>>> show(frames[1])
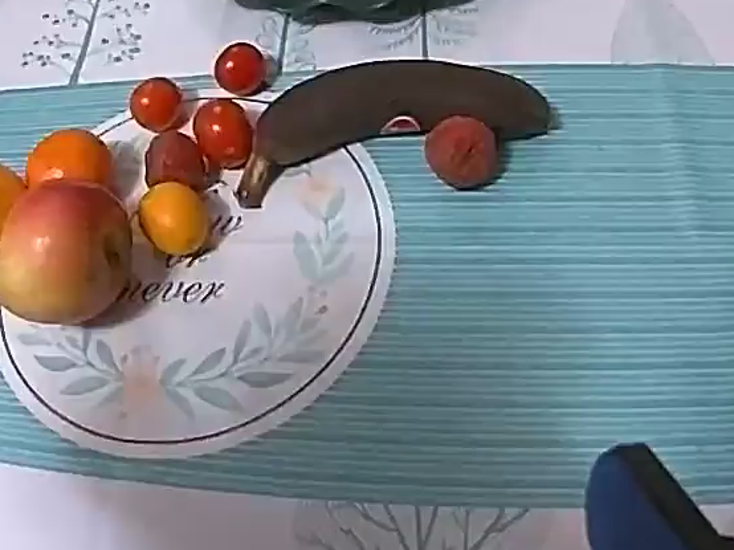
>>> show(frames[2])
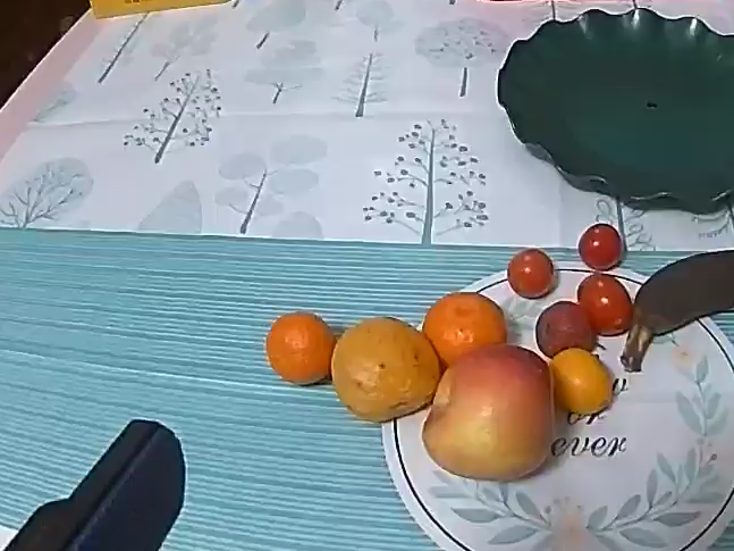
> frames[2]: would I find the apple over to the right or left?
right
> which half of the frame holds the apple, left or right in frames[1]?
left
